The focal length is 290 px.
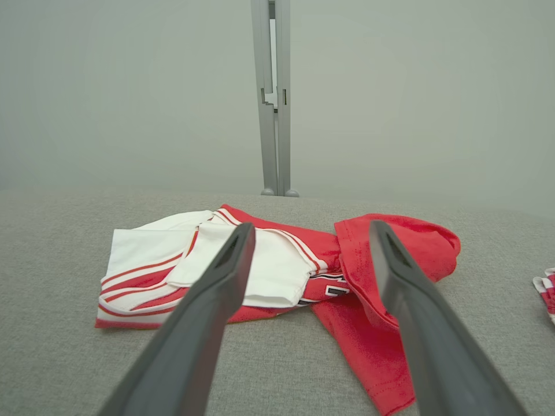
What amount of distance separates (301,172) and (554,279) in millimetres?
569

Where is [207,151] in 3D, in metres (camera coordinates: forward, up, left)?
(0.779, 0.151, 0.185)

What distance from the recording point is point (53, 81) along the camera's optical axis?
761mm

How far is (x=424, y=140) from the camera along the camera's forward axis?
0.661 meters

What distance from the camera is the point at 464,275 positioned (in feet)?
0.971

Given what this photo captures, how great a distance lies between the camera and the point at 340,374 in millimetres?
212

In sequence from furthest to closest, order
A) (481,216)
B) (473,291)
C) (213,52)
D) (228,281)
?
1. (213,52)
2. (481,216)
3. (473,291)
4. (228,281)

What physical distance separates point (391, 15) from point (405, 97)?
170mm

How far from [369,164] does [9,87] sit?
3.247 feet

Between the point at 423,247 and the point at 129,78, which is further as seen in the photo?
the point at 129,78

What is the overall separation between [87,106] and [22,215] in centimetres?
45.3

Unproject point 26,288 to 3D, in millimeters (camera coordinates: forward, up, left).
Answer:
(302, -82, 257)

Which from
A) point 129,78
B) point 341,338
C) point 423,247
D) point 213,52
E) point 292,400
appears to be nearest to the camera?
point 292,400

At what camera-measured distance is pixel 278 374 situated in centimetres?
21.5

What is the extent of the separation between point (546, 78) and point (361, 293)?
707 millimetres

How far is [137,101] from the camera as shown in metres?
0.748

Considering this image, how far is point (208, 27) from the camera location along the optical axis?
633mm

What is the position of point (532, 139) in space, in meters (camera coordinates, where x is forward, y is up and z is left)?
(0.610, 0.162, -0.603)

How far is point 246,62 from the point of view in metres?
0.654

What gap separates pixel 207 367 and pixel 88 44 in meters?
0.880

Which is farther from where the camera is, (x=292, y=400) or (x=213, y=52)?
(x=213, y=52)

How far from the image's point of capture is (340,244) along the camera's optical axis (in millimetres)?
271
